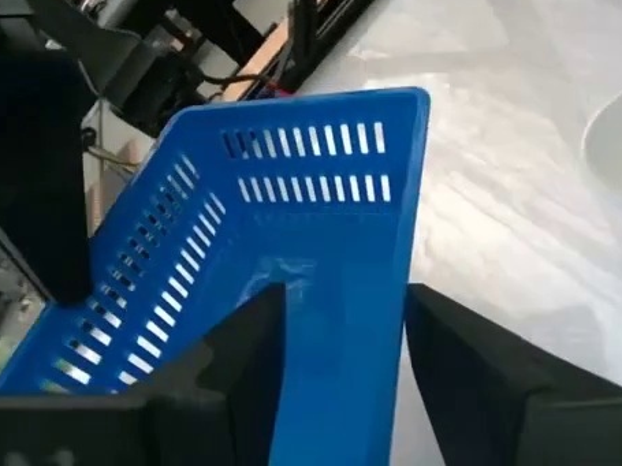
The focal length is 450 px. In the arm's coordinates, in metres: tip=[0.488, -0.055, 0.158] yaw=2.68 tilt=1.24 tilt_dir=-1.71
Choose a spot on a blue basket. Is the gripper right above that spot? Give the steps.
Blue basket: pixel (269, 198)
Going straight down, the gripper lands at: (559, 445)
Offset right in the image: about -0.048 m
Offset up in the image: about 0.082 m
Image right, in the arm's axes = (cos(yaw), sin(yaw)) = (cos(2.68), sin(2.68)) = (-0.895, 0.445)
Image up, in the arm's axes = (-sin(yaw), cos(yaw)) = (-0.445, -0.895)
Move = offset right * image right + offset up * image up = -0.048 * (-0.895, 0.445) + 0.082 * (-0.445, -0.895) = (0.006, -0.095) m
Goal = tip + move = (0.488, -0.055) + (0.006, -0.095) = (0.494, -0.150) m
Length of the move = sqrt(0.006^2 + (-0.095)^2) = 0.095 m
Lined up (within 0.02 m)? 0.095 >= 0.02, so no
